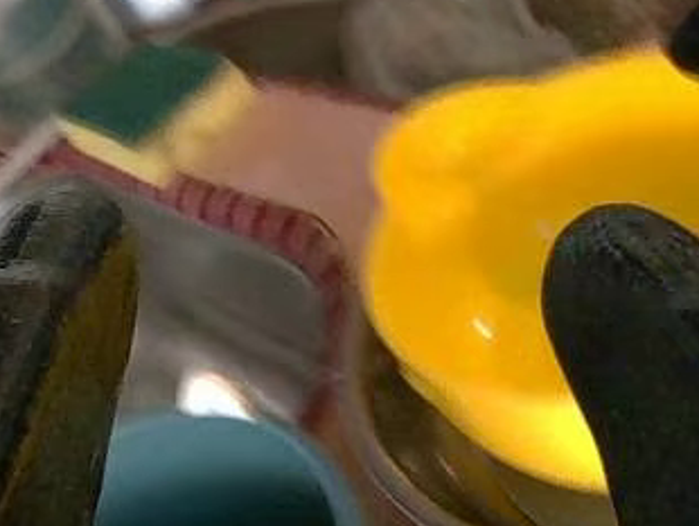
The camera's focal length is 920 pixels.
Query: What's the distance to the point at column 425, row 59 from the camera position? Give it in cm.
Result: 59.5 centimetres
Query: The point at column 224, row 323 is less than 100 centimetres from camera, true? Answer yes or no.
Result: Yes
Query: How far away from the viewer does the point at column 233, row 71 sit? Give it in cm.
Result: 44.2 centimetres
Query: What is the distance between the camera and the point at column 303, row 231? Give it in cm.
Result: 35.9 centimetres
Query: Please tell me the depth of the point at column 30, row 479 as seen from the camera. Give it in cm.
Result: 6.5 centimetres
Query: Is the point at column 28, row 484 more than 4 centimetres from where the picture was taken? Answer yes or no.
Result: Yes
